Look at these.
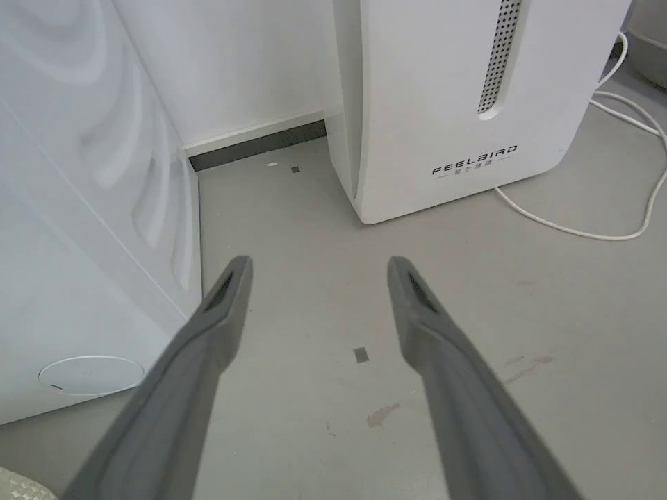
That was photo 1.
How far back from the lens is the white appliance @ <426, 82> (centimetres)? 41.7cm.
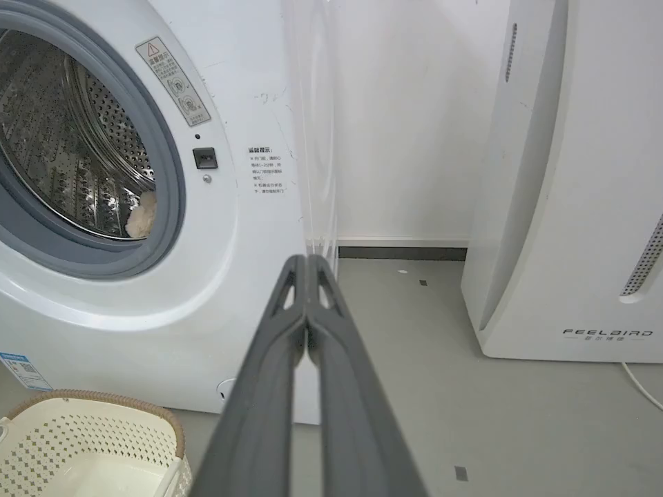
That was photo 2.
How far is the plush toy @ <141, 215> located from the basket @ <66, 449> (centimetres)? 41.1cm.
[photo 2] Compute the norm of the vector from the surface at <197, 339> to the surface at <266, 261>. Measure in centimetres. 18.4cm.
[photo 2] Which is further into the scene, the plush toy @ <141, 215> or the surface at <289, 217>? The plush toy @ <141, 215>.
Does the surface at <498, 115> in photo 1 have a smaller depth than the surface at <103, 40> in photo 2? No.
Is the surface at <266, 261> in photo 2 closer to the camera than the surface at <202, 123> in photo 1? Yes.
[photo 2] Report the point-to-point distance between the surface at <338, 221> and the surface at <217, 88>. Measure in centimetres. 67.9cm.
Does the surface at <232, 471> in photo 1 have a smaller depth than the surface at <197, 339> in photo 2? Yes.
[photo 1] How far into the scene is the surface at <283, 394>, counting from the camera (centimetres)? 45.2cm.
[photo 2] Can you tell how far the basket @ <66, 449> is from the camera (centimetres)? 51.1cm.
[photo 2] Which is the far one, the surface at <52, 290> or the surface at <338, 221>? The surface at <338, 221>.
